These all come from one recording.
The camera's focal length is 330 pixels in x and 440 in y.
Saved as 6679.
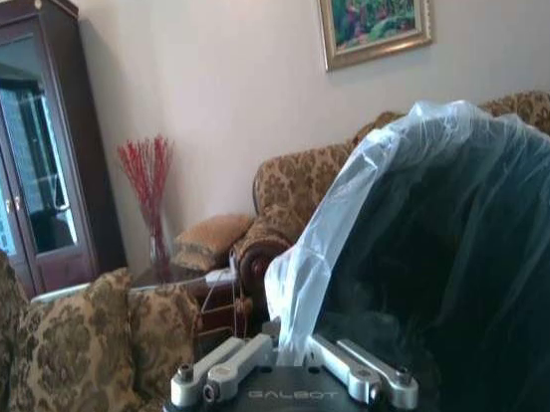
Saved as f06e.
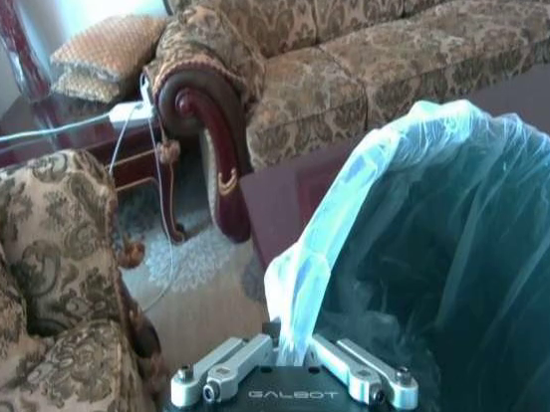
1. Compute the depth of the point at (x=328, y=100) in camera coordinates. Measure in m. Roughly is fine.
1.4 m
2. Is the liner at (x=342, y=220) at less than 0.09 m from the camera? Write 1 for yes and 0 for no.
0
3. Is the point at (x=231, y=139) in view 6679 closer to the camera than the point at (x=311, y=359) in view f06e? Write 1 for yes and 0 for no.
0
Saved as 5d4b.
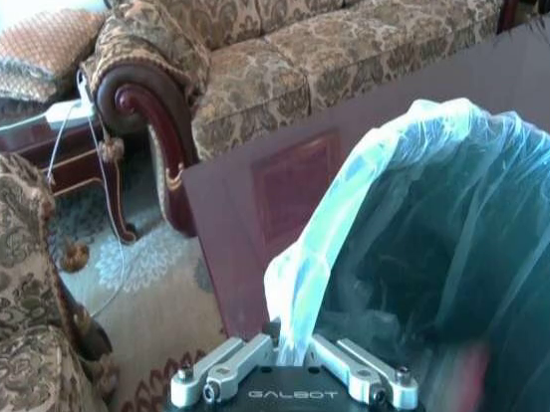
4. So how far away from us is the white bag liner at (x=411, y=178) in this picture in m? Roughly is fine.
0.2 m
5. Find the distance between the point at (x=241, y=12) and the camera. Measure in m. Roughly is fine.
1.8 m
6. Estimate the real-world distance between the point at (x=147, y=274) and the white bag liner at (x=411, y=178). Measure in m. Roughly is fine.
1.4 m
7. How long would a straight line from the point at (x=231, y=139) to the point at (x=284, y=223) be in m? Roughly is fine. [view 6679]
0.9 m
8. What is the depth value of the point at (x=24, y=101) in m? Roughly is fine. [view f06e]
1.7 m
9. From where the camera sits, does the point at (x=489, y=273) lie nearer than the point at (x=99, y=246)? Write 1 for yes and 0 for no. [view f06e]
1
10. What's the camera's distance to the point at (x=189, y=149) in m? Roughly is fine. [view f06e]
1.4 m
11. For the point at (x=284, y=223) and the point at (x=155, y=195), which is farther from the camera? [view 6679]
the point at (x=155, y=195)
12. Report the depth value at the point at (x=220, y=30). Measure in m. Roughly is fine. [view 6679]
2.5 m
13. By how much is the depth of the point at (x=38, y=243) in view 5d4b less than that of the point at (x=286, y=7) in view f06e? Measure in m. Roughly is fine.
1.0 m
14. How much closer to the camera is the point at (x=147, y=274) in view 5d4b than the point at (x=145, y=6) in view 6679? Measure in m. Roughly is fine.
1.0 m
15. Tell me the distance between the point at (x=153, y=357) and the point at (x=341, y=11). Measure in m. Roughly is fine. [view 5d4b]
1.7 m
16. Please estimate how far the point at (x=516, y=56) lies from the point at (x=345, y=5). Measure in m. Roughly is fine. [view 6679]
1.3 m
